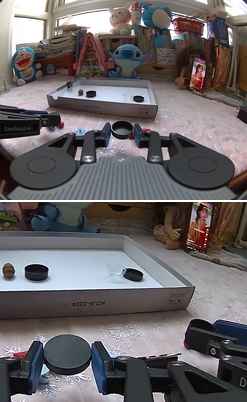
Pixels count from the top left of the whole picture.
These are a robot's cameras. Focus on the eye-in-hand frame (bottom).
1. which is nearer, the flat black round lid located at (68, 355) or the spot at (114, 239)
the flat black round lid located at (68, 355)
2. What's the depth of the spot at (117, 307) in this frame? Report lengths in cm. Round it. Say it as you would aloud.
twenty-eight centimetres
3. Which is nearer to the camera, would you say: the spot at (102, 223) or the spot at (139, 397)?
the spot at (139, 397)
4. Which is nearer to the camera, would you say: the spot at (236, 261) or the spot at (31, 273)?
the spot at (31, 273)
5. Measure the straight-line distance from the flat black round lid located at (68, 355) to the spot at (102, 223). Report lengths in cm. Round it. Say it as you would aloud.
fifty-five centimetres
